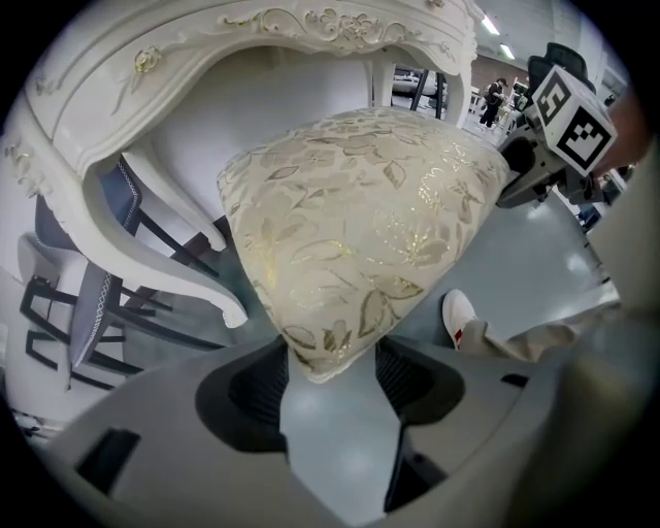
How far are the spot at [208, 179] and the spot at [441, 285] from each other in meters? Close to 0.886 m.
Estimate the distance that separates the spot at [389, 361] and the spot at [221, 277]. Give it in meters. Around 0.644 m, point to point.
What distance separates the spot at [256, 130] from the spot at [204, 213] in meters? approx 0.375 m
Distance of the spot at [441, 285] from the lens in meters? Around 0.439 m.
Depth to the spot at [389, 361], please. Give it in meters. Somewhere near 0.069 m.
